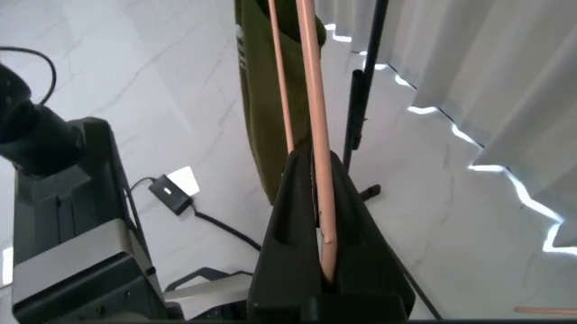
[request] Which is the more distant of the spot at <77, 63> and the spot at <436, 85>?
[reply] The spot at <77, 63>.
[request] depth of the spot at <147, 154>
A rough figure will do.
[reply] About 1.4 metres.
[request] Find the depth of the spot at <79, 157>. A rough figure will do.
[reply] About 0.4 metres.
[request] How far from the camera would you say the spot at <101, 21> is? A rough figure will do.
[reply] About 2.1 metres.
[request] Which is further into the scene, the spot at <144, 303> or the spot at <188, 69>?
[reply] The spot at <188, 69>.
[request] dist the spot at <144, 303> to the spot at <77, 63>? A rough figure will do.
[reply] About 2.1 metres.
